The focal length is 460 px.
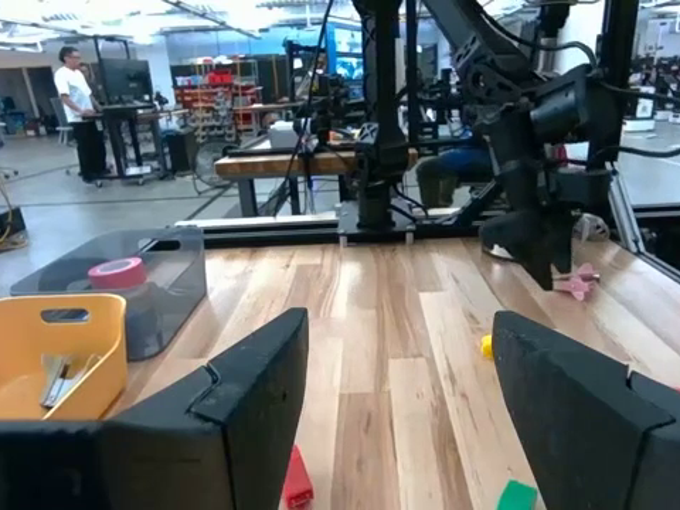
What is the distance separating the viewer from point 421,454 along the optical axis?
0.343 m

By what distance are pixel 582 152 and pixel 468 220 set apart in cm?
21.8

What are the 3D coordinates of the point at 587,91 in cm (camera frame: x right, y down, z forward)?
(24.1, -15.9, 43.3)

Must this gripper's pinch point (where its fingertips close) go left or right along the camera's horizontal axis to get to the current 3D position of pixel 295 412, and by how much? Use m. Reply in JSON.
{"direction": "left", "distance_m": 0.024}

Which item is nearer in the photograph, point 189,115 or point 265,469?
point 265,469

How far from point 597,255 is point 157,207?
3.784m

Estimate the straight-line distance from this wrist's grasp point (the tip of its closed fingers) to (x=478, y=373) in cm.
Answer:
35.5

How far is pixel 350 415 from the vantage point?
1.279 feet

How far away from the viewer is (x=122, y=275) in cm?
54.9

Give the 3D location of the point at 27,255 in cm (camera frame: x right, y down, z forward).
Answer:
(-206.7, 0.6, 311.6)

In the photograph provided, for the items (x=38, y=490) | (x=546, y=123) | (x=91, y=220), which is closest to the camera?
(x=38, y=490)

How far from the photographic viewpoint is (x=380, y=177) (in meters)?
0.752

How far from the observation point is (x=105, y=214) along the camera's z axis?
3820 millimetres

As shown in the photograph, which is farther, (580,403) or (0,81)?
(0,81)

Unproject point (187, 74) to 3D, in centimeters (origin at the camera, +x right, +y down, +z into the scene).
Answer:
(-150.8, -179.4, 463.0)

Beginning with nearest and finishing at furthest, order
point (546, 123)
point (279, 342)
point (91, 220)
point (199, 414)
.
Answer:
point (199, 414)
point (279, 342)
point (546, 123)
point (91, 220)

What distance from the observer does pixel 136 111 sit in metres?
4.556

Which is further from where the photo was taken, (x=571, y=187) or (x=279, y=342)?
(x=571, y=187)

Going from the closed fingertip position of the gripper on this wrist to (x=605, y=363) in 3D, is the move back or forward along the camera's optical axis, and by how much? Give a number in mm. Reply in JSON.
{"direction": "back", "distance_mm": 34}

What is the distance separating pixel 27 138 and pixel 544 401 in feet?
20.092

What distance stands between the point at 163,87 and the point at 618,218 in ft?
16.150

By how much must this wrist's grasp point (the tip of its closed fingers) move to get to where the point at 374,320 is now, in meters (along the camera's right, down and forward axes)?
(0.026, 0.058, 0.435)

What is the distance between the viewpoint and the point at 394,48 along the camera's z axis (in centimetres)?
65.9

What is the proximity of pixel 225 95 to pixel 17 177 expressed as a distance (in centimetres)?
237.5

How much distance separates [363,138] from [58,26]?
16.480ft

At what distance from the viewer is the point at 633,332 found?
0.470 m

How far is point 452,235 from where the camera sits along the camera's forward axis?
807 mm
